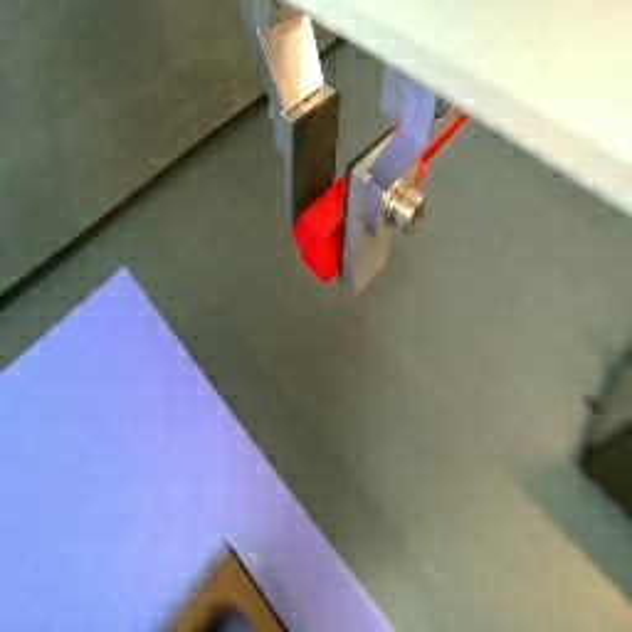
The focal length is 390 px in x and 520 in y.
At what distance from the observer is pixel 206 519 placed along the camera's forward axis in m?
0.130

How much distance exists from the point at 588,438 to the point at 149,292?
0.825ft

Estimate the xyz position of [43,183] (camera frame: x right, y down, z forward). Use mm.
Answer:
(-154, -59, 222)

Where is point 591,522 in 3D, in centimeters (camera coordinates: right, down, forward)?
(13.8, 7.5, 18.7)

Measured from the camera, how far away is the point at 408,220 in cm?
11.8

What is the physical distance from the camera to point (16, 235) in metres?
0.218

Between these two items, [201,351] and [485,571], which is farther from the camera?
[201,351]

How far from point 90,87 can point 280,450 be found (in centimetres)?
19.8

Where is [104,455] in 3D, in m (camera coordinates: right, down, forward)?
(-0.073, 0.037, 0.137)

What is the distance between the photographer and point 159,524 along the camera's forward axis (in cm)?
12.9

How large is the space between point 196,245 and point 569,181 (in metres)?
0.268

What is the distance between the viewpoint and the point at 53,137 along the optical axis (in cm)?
22.3

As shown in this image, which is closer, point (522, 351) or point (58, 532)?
point (58, 532)

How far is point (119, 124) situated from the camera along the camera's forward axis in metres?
0.242

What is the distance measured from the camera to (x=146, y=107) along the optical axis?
0.819ft

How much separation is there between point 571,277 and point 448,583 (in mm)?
169

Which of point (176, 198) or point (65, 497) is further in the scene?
point (176, 198)

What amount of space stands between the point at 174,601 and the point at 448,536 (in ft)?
0.410

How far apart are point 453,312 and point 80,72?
24.7 cm

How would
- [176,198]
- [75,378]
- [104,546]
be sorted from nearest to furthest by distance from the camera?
1. [104,546]
2. [75,378]
3. [176,198]

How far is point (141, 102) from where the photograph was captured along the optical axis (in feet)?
0.813

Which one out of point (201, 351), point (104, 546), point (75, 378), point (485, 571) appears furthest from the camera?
point (201, 351)

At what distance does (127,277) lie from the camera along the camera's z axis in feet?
0.549
